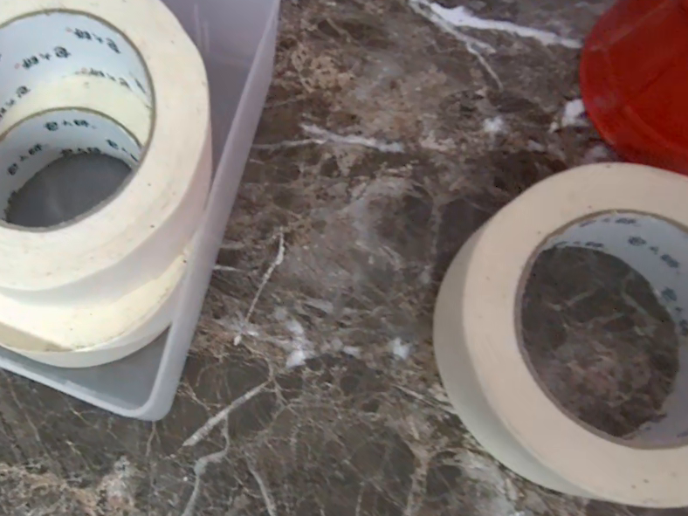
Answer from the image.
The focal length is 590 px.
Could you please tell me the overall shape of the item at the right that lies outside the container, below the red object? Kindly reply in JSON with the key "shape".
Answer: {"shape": "ring"}
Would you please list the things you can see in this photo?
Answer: Tape rolls, a plastic container, a red object, a marbled surface
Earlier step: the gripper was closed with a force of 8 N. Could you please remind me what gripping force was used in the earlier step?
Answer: 8 N
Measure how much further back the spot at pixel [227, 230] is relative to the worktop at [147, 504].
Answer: 3.9 cm.
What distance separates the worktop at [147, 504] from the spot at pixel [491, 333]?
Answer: 15.0 cm.
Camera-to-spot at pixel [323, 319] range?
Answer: 26.8 cm.
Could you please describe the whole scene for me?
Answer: Rolls of cream-coloured tape are seen from above on a dark brown marbled surface with white veins. Two of them are stacked in a pale grey plastic container at the left, and another lies on the surface at the right. Part of a shiny red object shows in the top right corner.
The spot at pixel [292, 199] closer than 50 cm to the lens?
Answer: Yes.
